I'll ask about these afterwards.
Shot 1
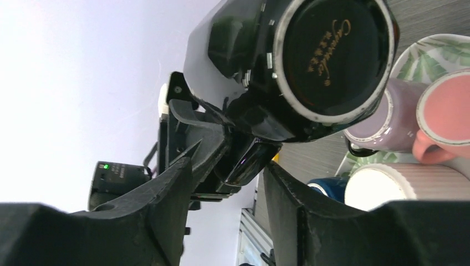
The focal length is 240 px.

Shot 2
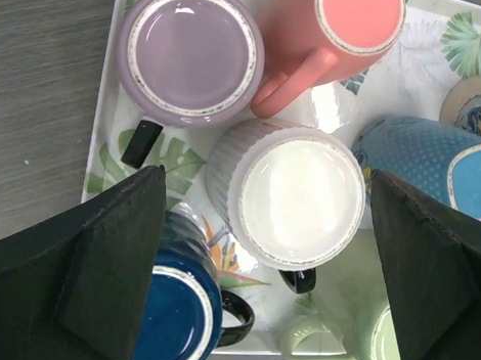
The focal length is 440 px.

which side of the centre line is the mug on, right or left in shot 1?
right
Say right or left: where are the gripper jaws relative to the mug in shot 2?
left
